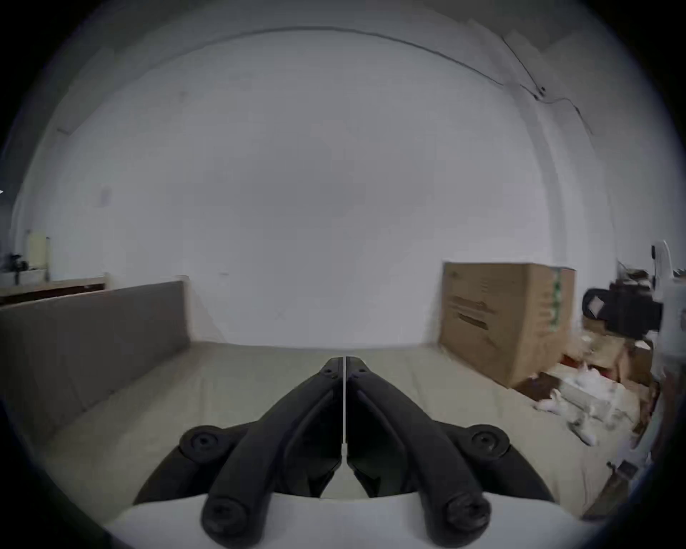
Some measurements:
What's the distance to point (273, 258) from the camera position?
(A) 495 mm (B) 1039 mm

(B) 1039 mm

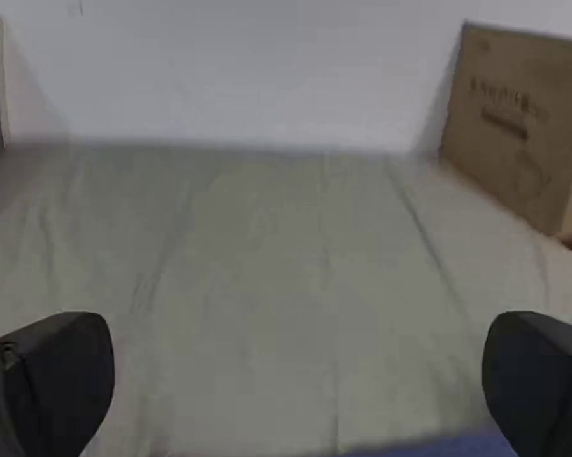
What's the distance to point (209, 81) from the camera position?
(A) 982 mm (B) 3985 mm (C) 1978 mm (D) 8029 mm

(A) 982 mm

